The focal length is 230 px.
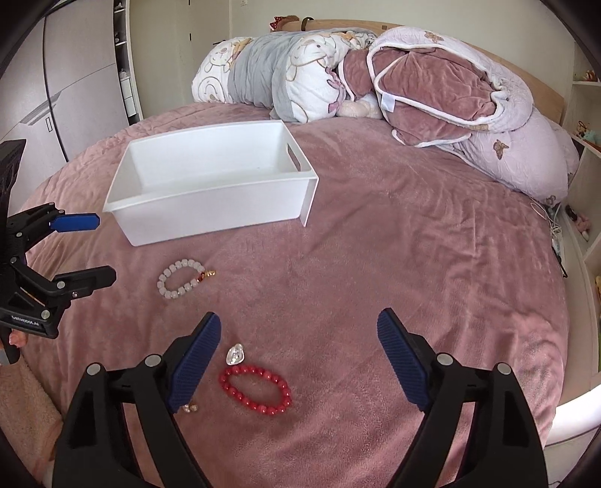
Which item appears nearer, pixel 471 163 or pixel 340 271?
pixel 340 271

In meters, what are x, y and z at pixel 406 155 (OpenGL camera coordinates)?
(0.315, 0.279, -0.589)

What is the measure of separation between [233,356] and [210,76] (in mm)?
1278

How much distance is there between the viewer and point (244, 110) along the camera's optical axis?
89.7 cm

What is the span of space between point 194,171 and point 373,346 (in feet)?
1.374

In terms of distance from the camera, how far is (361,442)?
16.5 cm

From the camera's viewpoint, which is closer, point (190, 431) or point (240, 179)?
point (190, 431)

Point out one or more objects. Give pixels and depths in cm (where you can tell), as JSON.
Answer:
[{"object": "white bead bracelet", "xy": [180, 282]}, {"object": "white bin", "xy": [210, 203], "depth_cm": 28.4}, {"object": "red bead bracelet", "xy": [257, 389]}]

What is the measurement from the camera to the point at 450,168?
1.878ft

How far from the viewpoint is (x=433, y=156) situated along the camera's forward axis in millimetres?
615

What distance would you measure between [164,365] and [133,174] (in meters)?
0.385

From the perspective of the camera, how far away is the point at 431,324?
0.256 meters

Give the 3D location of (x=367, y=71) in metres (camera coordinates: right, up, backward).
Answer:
(0.237, 0.628, -0.609)

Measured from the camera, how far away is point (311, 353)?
23.6cm

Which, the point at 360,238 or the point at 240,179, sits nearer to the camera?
the point at 240,179

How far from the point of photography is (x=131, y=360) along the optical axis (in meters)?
0.201

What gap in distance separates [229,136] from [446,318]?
1.493ft

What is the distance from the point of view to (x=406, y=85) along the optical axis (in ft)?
1.730
